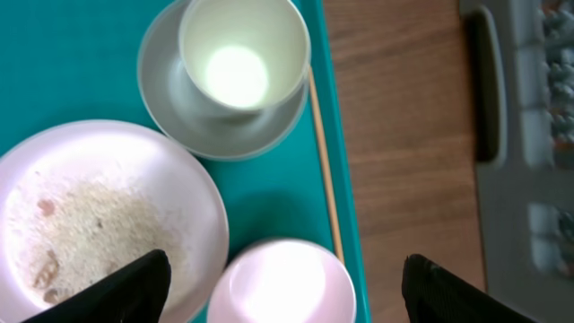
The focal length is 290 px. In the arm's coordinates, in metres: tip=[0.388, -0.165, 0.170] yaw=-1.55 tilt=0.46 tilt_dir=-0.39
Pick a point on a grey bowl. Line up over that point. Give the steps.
Grey bowl: at (221, 137)
Spot straight below the gripper: (249, 191)
Offset right in the picture: about -0.024 m
Offset up in the picture: about 0.049 m
Picture right, in the arm's axes = (cos(yaw), sin(yaw)) = (cos(-1.55), sin(-1.55)) = (0.021, -1.000)
Picture up, in the arm's axes = (-sin(yaw), cos(yaw)) = (1.000, 0.021)
Move = offset right * picture right + offset up * picture up = -0.024 * (0.021, -1.000) + 0.049 * (1.000, 0.021) = (0.048, 0.025) m
New position = tip + move = (0.388, -0.165) + (0.048, 0.025) = (0.436, -0.140) m
Length of the move = sqrt(0.048^2 + 0.025^2) = 0.054 m
Lined up to begin with (within 0.02 m)? 0.054 >= 0.02, so no
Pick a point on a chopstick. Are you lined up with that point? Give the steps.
Chopstick: at (319, 130)
Spot straight below the gripper: (249, 191)
Offset right in the picture: about 0.065 m
Offset up in the picture: about 0.058 m
Picture right, in the arm's axes = (cos(yaw), sin(yaw)) = (cos(-1.55), sin(-1.55)) = (0.021, -1.000)
Picture up, in the arm's axes = (-sin(yaw), cos(yaw)) = (1.000, 0.021)
Move = offset right * picture right + offset up * picture up = 0.065 * (0.021, -1.000) + 0.058 * (1.000, 0.021) = (0.059, -0.064) m
New position = tip + move = (0.388, -0.165) + (0.059, -0.064) = (0.447, -0.229) m
Length of the move = sqrt(0.059^2 + (-0.064)^2) = 0.087 m
Lined up (within 0.02 m)? 0.087 >= 0.02, so no
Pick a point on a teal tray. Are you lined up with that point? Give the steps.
Teal tray: at (70, 39)
Spot straight below the gripper: (249, 191)
Offset right in the picture: about -0.144 m
Offset up in the picture: about 0.126 m
Picture right, in the arm's axes = (cos(yaw), sin(yaw)) = (cos(-1.55), sin(-1.55)) = (0.021, -1.000)
Picture up, in the arm's axes = (-sin(yaw), cos(yaw)) = (1.000, 0.021)
Move = offset right * picture right + offset up * picture up = -0.144 * (0.021, -1.000) + 0.126 * (1.000, 0.021) = (0.123, 0.147) m
New position = tip + move = (0.388, -0.165) + (0.123, 0.147) = (0.511, -0.018) m
Length of the move = sqrt(0.123^2 + 0.147^2) = 0.192 m
Lined up (within 0.02 m)? 0.192 >= 0.02, so no
